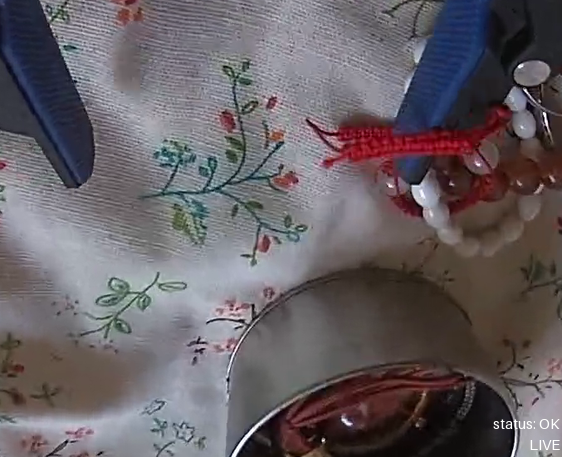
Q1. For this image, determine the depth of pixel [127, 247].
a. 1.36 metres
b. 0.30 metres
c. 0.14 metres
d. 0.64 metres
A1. c.

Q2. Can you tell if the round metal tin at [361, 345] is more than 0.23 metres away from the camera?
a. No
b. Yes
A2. a.

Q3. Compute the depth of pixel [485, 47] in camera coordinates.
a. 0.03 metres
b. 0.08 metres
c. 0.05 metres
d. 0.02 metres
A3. b.

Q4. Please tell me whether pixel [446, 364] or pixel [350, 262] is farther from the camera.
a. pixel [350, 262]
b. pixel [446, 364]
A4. a.

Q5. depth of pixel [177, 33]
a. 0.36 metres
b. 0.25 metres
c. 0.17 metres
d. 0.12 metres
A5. d.

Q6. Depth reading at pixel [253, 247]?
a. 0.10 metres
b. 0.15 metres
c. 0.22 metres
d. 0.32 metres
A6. b.

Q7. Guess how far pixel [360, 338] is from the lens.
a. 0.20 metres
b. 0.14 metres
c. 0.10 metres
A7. b.

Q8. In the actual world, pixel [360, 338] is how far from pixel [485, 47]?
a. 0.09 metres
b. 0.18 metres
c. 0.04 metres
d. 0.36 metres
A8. a.

